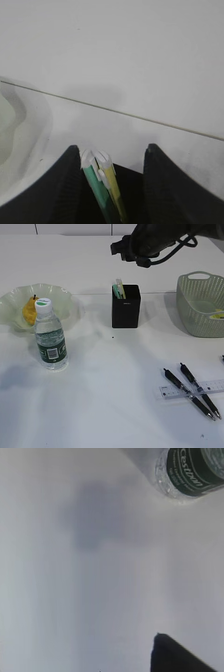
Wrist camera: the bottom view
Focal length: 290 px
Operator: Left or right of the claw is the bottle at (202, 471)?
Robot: Right.
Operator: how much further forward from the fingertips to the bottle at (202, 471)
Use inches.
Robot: 5.2 inches.
